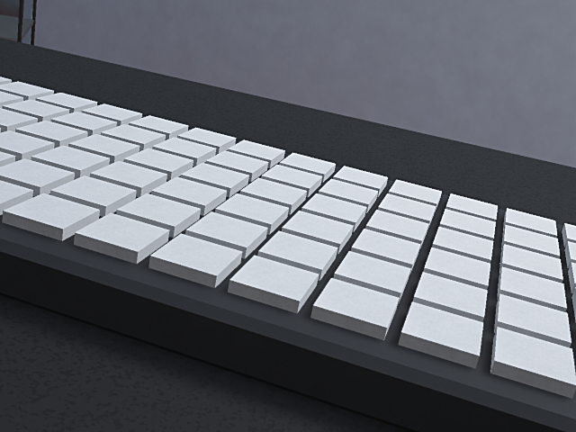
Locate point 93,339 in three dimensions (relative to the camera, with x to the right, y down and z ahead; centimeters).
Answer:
(-4.2, 2.7, 16.0)

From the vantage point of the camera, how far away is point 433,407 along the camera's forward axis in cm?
14.4

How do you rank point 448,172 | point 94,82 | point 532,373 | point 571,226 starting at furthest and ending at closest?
point 94,82 > point 448,172 > point 571,226 > point 532,373

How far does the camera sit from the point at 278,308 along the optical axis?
0.159 metres

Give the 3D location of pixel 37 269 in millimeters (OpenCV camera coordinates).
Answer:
(-55, 12, 163)

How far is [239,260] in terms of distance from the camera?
0.175 meters

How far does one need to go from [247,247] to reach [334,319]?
0.109 ft

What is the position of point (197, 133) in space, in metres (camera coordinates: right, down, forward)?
(-0.032, -0.029, 0.267)

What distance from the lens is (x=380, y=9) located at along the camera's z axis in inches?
94.22

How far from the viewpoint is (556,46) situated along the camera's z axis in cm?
213.0

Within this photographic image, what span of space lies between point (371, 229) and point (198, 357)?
2.81 inches

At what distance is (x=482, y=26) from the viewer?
7.317 feet

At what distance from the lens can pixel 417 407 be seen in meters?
0.145

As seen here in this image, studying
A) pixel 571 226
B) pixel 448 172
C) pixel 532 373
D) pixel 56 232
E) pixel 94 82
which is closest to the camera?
pixel 532 373

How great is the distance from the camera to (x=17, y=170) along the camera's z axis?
0.653ft

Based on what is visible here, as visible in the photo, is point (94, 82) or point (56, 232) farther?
point (94, 82)

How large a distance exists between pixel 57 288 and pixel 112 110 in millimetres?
127

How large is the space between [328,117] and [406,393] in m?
0.283

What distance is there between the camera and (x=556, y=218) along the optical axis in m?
0.310

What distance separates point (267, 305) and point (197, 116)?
217 mm

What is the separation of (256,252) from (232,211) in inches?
0.76

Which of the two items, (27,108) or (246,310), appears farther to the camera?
(27,108)

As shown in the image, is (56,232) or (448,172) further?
(448,172)
